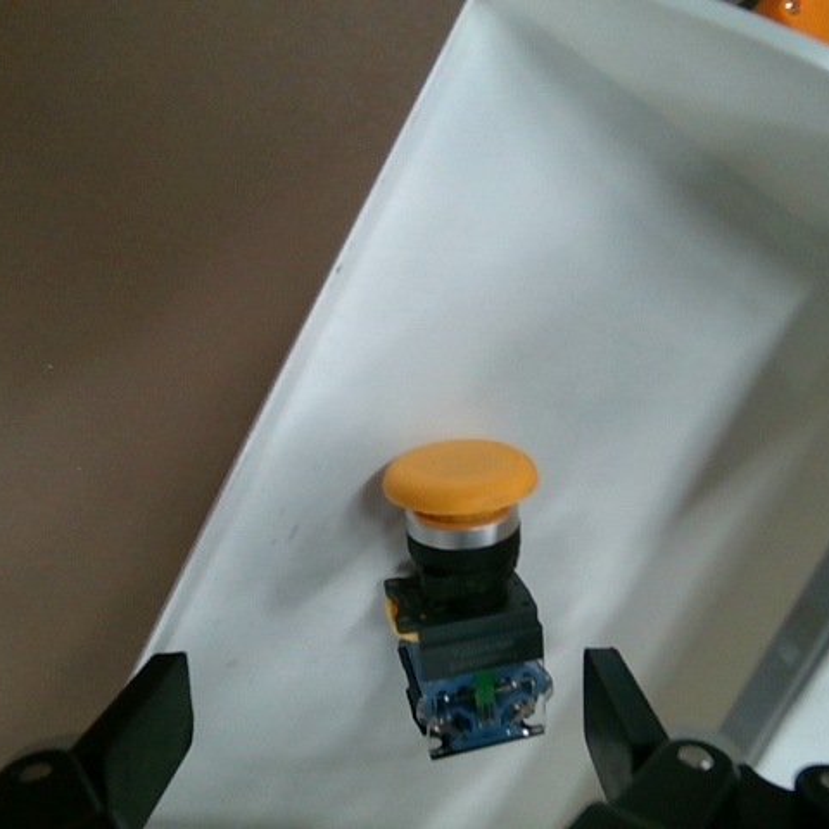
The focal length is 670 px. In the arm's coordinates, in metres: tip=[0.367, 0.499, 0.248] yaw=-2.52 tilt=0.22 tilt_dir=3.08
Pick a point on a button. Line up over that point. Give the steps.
Button: at (461, 588)
Where the gripper would land: (372, 590)
Offset right in the picture ≈ 0.020 m
Offset up in the picture ≈ 0.014 m
Picture right, in the arm's axes = (cos(yaw), sin(yaw)) = (cos(-2.52), sin(-2.52)) = (-0.813, -0.582)
Picture up, in the arm's axes = (-sin(yaw), cos(yaw)) = (0.582, -0.813)
Move = offset right × picture right + offset up × picture up = 0.020 × (-0.813, -0.582) + 0.014 × (0.582, -0.813) = (-0.008, -0.023) m
New position = tip + move = (0.367, 0.499) + (-0.008, -0.023) = (0.359, 0.476) m
Distance to move = √((-0.008)² + (-0.023)²) = 0.024 m
Lined up to begin with (within 0.02 m)? 0.024 ≥ 0.02, so no
